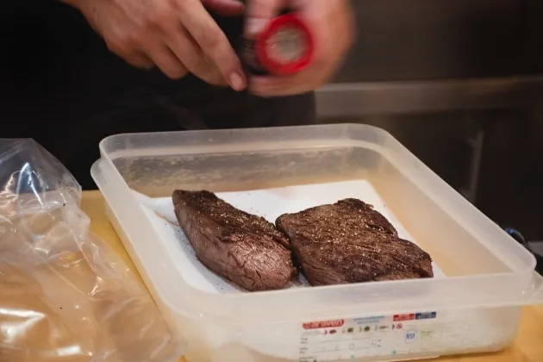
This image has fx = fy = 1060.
> Hey, how wide's the red pepper grinder?
1. 0.052 m 2. 0.103 m
1
> What's the depth of the red pepper grinder in this frame?
1. 0.211 m 2. 0.988 m 3. 0.457 m
2
> Report the depth value at the seared beef steak at [350, 245].
1. 0.573 m 2. 0.333 m 3. 0.984 m 4. 0.194 m
3
> The seared beef steak at [350, 245] — how long is it?
1. 0.054 m 2. 0.089 m 3. 0.033 m 4. 0.146 m
4
